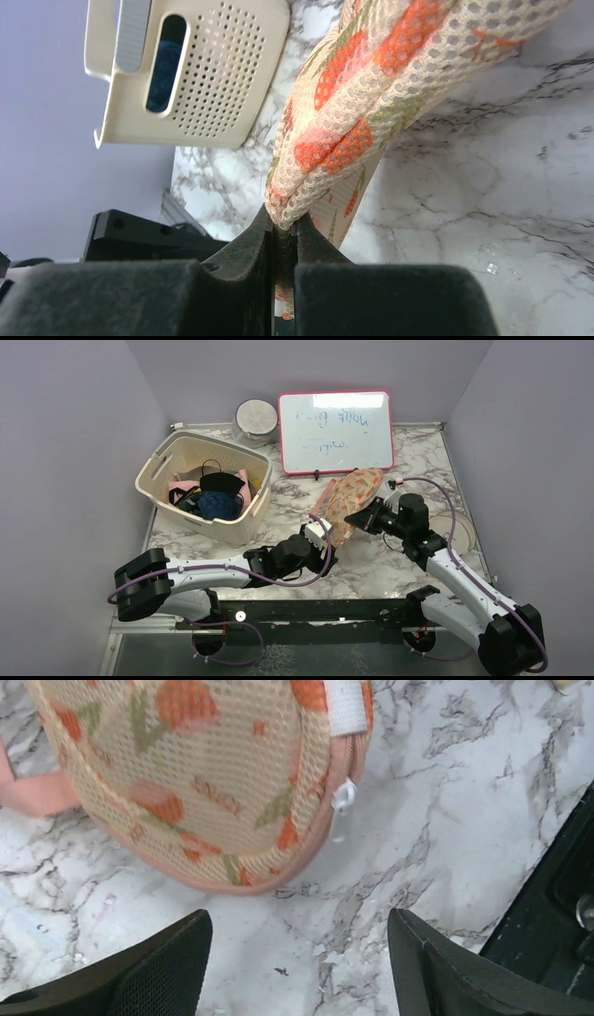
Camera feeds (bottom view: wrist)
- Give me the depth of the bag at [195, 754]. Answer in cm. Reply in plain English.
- The bag at [195, 754] sits 15.2 centimetres from the camera.
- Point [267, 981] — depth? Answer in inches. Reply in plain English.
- In camera coordinates, point [267, 981] has a depth of 9.7 inches.
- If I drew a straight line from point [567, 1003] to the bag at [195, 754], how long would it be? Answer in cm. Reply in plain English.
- Taking depth into account, point [567, 1003] and the bag at [195, 754] are 13.2 centimetres apart.
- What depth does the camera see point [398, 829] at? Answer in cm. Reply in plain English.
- Point [398, 829] sits 28.8 centimetres from the camera.
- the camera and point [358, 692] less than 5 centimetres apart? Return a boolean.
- false
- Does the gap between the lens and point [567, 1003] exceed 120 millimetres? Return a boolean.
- false
